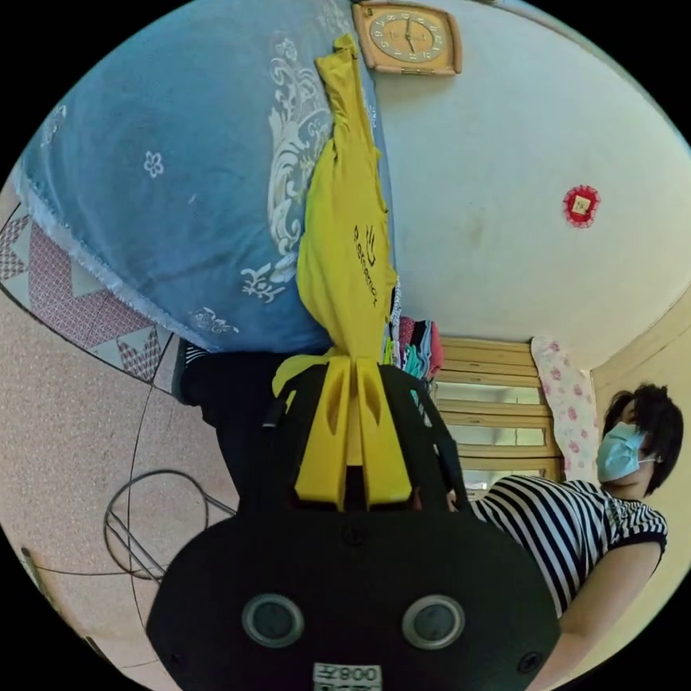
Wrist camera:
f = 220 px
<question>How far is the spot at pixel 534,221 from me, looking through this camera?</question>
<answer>about 39.8in</answer>
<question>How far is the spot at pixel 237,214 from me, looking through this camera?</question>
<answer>about 9.0in</answer>
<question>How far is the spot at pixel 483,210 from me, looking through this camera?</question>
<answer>about 44.2in</answer>
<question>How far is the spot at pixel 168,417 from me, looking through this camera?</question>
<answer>about 29.4in</answer>
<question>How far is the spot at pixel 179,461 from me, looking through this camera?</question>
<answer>about 30.1in</answer>
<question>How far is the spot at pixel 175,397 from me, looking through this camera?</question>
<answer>about 30.6in</answer>
